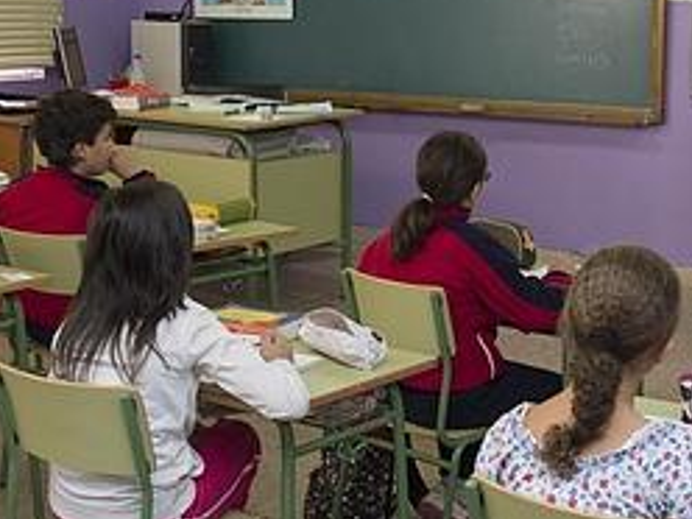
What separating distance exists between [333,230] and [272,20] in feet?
4.86

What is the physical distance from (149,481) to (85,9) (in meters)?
5.89

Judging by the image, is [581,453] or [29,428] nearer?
[581,453]

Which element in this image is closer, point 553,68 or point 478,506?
point 478,506

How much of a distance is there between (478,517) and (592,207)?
524 cm

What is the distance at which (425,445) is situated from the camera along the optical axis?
4408mm

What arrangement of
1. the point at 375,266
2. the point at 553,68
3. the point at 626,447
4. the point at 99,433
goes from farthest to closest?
the point at 553,68 → the point at 375,266 → the point at 99,433 → the point at 626,447

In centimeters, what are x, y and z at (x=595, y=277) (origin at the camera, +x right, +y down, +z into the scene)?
(37, 3, 238)

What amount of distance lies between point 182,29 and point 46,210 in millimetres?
3799

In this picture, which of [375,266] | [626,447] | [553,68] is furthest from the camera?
[553,68]

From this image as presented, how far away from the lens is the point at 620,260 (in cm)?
238

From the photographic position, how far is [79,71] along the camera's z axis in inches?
325

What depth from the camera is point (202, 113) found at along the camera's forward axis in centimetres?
715

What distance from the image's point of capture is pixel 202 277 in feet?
15.9

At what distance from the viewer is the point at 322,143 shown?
7.37 m

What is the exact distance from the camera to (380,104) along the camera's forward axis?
805cm

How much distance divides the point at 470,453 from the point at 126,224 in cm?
131

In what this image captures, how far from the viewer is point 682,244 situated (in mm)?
7302

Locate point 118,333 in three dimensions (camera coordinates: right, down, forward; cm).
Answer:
(-42, 14, 296)

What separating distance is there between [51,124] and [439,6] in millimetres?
3397

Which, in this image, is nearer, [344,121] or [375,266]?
[375,266]

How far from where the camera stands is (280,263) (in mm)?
7672

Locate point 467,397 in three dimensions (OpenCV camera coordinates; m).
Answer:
(0.29, 0.33, 3.90)
